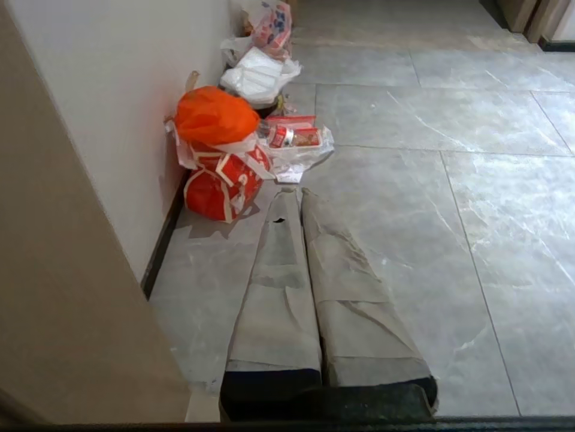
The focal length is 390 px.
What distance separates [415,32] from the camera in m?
1.96

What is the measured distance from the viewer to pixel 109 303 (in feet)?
1.25

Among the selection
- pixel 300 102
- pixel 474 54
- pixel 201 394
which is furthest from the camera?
pixel 474 54

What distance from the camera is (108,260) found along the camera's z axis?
0.38 metres

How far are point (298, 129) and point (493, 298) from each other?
0.70m

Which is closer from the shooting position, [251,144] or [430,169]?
[251,144]

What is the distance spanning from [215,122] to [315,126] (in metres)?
0.58

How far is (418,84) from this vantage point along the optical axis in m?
1.59

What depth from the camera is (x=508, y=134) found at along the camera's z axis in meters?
1.35

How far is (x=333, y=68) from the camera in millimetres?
1690

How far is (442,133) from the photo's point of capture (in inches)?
53.28

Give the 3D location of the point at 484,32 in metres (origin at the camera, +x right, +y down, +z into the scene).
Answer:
(0.957, -0.894, 1.967)

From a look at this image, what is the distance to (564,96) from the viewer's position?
1.53 m

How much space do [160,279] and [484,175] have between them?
972 millimetres

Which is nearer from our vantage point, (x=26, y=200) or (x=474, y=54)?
(x=26, y=200)

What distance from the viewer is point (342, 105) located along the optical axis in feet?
4.84

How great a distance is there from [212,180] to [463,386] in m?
0.71

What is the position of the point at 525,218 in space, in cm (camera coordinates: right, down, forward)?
(63.3, 0.8, 107.9)

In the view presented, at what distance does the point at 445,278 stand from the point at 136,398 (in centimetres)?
73.9

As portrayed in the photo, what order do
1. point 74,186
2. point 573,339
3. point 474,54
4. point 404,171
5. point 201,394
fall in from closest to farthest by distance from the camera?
point 74,186 → point 201,394 → point 573,339 → point 404,171 → point 474,54

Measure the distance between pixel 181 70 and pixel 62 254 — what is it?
0.87 meters

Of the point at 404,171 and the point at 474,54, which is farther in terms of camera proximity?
the point at 474,54

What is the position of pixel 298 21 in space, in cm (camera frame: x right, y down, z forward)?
(5.4, -101.5, 206.6)
